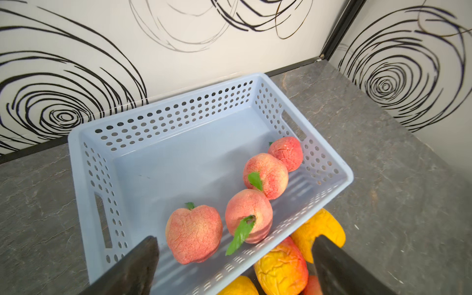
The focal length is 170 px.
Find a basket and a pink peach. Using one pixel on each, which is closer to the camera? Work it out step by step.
Basket: pixel (163, 104), depth ≈ 27.4 cm
Pink peach: pixel (194, 232), depth ≈ 20.4 cm
Comparison: 20.4 < 27.4
Closer: pink peach
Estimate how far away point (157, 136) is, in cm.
31.5
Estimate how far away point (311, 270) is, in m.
0.256
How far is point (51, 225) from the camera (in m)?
0.240
